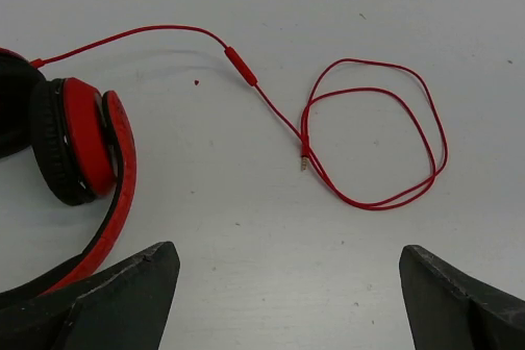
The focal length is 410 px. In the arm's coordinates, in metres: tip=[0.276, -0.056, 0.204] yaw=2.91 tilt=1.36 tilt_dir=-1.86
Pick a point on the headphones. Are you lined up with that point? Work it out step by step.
Headphones: pixel (80, 151)
Spot straight below the gripper: (230, 335)
Error right in the picture ≈ -0.113 m
Error up in the picture ≈ 0.098 m
Picture right, in the arm's axes = (cos(yaw), sin(yaw)) = (cos(2.91), sin(2.91)) = (-0.973, 0.230)
Picture up, in the arm's axes = (-sin(yaw), cos(yaw)) = (-0.230, -0.973)
Move = error right · picture right + error up · picture up = -0.113 · (-0.973, 0.230) + 0.098 · (-0.230, -0.973) = (0.087, -0.121) m
Target = tip + move = (0.276, -0.056) + (0.087, -0.121) = (0.363, -0.177) m
Length of the move = √(0.087² + (-0.121)²) = 0.149 m
Lined up (within 0.02 m)? 0.149 ≥ 0.02, so no
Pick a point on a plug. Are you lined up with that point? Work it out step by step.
Plug: pixel (303, 161)
Spot straight below the gripper: (230, 335)
Error right in the picture ≈ 0.055 m
Error up in the picture ≈ 0.160 m
Picture right, in the arm's axes = (cos(yaw), sin(yaw)) = (cos(2.91), sin(2.91)) = (-0.973, 0.230)
Picture up, in the arm's axes = (-sin(yaw), cos(yaw)) = (-0.230, -0.973)
Move = error right · picture right + error up · picture up = 0.055 · (-0.973, 0.230) + 0.160 · (-0.230, -0.973) = (-0.090, -0.143) m
Target = tip + move = (0.276, -0.056) + (-0.090, -0.143) = (0.186, -0.199) m
Length of the move = √((-0.090)² + (-0.143)²) = 0.169 m
Lined up (within 0.02 m)? 0.169 ≥ 0.02, so no
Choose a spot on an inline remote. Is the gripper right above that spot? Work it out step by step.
Inline remote: pixel (241, 66)
Spot straight below the gripper: (230, 335)
Error right in the picture ≈ -0.014 m (as if seen from straight overhead; perspective puts the point's pixel right of the landing spot)
Error up in the picture ≈ 0.243 m
Picture right, in the arm's axes = (cos(yaw), sin(yaw)) = (cos(2.91), sin(2.91)) = (-0.973, 0.230)
Picture up, in the arm's axes = (-sin(yaw), cos(yaw)) = (-0.230, -0.973)
Move = error right · picture right + error up · picture up = -0.014 · (-0.973, 0.230) + 0.243 · (-0.230, -0.973) = (-0.042, -0.240) m
Target = tip + move = (0.276, -0.056) + (-0.042, -0.240) = (0.234, -0.296) m
Length of the move = √((-0.042)² + (-0.240)²) = 0.244 m
Lined up (within 0.02 m)? 0.244 ≥ 0.02, so no
